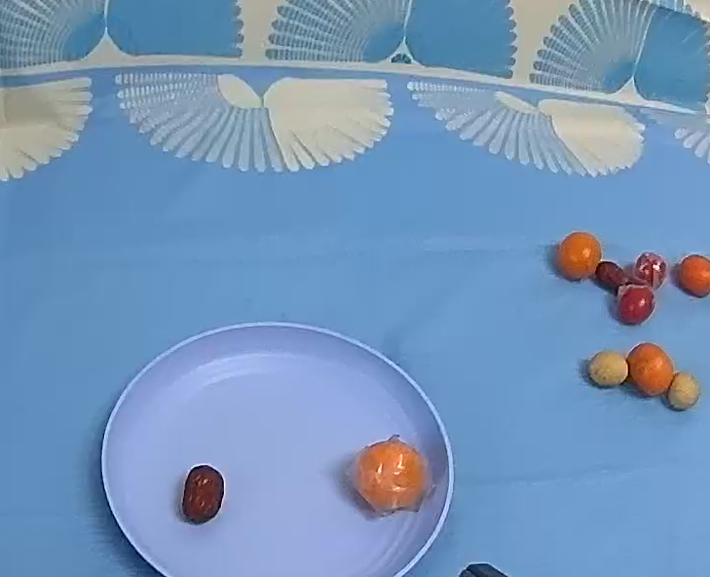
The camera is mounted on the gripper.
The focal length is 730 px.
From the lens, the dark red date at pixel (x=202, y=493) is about 14.8 in away.
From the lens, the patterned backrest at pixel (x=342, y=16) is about 28.6 in away.
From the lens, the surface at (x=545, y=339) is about 21.2 in away.
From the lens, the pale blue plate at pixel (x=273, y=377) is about 18.1 in away.
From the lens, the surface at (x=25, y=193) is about 23.2 in away.
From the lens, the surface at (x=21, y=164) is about 24.3 in away.
